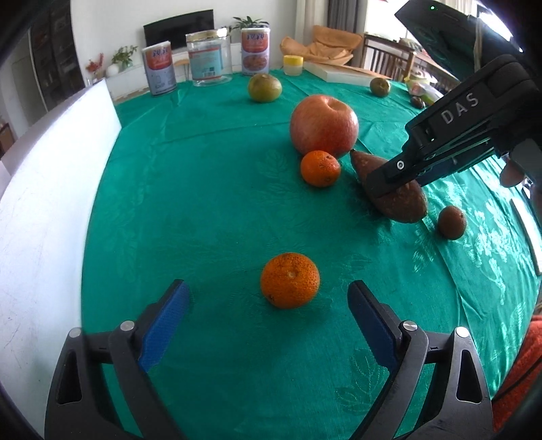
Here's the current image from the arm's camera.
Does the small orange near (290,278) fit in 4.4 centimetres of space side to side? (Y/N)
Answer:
Y
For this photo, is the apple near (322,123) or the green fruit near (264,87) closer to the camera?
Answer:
That's the apple.
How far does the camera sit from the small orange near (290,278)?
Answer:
10.4 centimetres from the camera.
